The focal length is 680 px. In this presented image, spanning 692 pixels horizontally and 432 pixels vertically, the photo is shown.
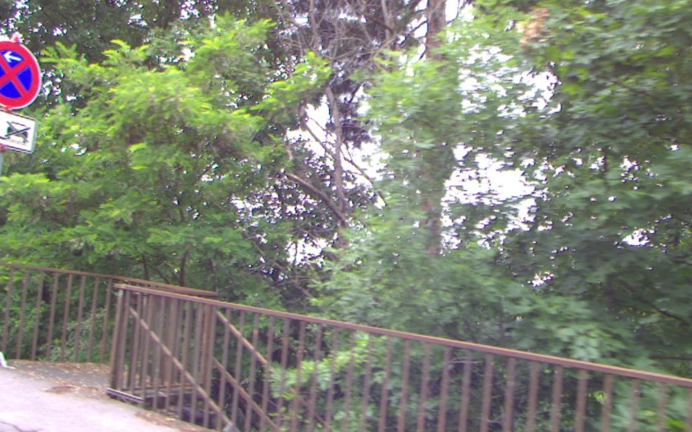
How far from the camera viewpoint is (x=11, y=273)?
811 centimetres

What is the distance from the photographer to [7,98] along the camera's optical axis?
6.58m

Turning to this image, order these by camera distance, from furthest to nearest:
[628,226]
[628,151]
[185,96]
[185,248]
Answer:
[185,248] → [185,96] → [628,151] → [628,226]

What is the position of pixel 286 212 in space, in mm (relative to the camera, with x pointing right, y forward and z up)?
(-1195, 14034, 52)

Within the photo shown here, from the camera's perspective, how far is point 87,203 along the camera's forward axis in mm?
8465

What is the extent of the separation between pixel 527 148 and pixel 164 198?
167 inches

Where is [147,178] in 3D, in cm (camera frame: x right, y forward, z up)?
(-222, 785, 39)

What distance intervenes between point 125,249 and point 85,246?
16.3 inches

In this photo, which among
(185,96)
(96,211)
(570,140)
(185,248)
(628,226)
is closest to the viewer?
(628,226)

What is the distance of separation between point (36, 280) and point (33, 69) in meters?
2.49

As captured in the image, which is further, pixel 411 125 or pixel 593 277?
pixel 411 125

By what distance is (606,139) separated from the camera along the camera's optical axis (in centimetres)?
501

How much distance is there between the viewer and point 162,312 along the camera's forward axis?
21.3 ft

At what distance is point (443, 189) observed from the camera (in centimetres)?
602

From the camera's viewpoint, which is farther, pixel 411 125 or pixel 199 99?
pixel 199 99

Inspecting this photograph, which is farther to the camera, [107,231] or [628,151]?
[107,231]

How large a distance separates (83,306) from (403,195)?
4071mm

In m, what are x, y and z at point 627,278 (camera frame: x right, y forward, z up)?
(2.13, 5.04, -0.45)

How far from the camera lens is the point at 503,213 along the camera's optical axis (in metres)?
5.46

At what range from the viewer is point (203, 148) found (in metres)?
8.71

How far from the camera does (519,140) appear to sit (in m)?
6.51

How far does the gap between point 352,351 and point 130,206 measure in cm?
334

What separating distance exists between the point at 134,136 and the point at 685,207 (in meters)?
5.93
